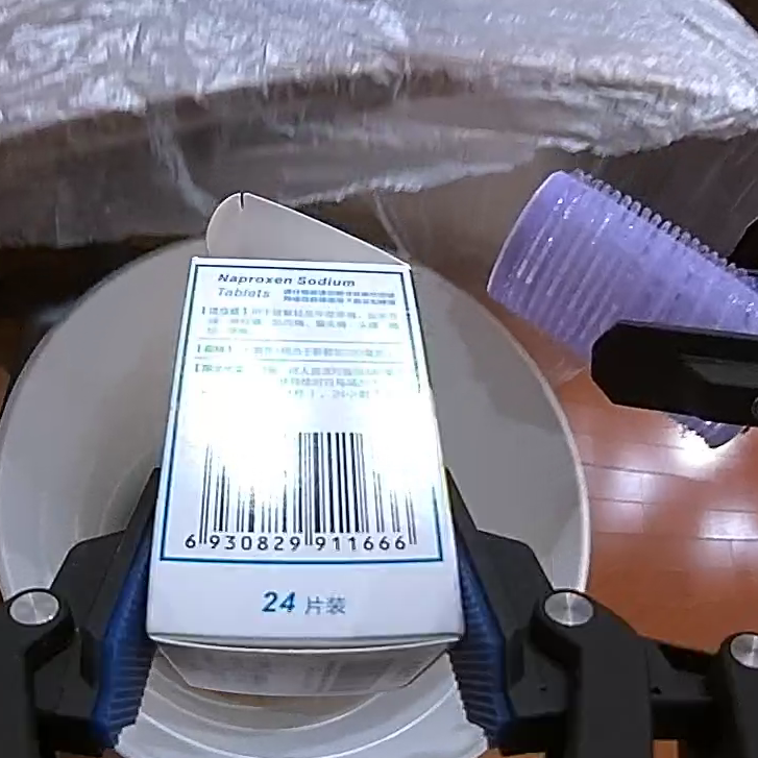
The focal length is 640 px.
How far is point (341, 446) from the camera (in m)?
0.112
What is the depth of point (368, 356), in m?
0.124
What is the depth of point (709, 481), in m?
1.173
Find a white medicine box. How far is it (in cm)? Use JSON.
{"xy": [306, 570], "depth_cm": 9.8}
